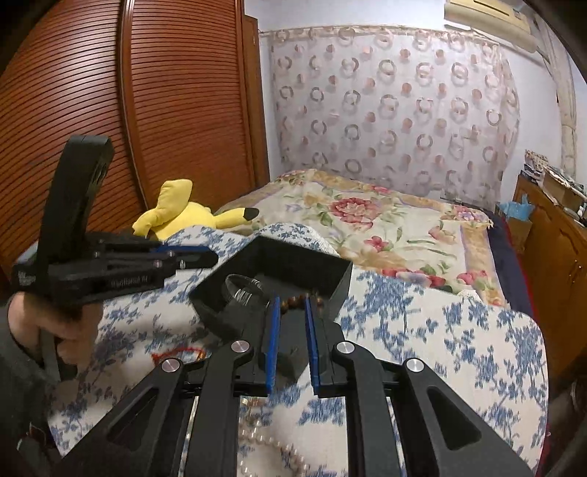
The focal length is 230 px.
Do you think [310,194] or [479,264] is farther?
[310,194]

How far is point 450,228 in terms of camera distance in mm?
891

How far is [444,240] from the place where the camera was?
0.823m

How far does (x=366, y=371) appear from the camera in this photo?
0.207 ft

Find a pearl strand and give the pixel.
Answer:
(273, 444)

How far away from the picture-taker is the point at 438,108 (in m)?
1.285

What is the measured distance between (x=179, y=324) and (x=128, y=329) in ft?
0.282

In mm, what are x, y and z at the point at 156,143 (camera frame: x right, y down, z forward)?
(-557, -428, 734)

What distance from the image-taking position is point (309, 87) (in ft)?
5.602

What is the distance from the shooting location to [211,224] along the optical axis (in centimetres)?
70.1

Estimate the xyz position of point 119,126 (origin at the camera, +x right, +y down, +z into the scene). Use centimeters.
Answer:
(-66.5, -46.6, 58.4)

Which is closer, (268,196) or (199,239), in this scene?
(199,239)

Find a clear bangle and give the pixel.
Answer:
(243,290)

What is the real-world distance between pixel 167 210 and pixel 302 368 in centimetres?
61.7

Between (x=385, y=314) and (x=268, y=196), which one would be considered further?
(x=268, y=196)

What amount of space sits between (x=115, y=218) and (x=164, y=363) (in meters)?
0.924

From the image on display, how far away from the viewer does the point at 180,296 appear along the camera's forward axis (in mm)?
288

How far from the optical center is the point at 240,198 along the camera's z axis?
1155mm

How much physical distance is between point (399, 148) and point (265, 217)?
1.439 metres
